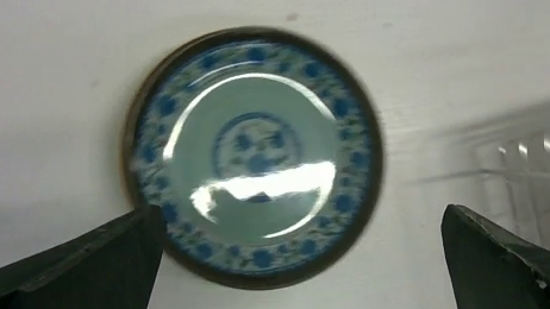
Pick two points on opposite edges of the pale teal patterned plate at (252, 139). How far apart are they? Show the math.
Real size ~ 15.4 cm
Edges: (180, 48), (331, 262)
Size in the image = sqrt((331 - 180)**2 + (262 - 48)**2) = 262 px
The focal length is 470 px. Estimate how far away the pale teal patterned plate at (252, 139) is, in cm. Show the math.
Depth = focal length * real size / size in the image = 470 * 15.4 / 262 = 27.6 cm
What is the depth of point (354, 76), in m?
0.289
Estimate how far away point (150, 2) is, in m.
0.279
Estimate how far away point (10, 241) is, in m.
0.253
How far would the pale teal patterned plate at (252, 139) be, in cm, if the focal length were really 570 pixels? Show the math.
Depth = focal length * real size / size in the image = 570 * 15.4 / 262 = 33.5 cm
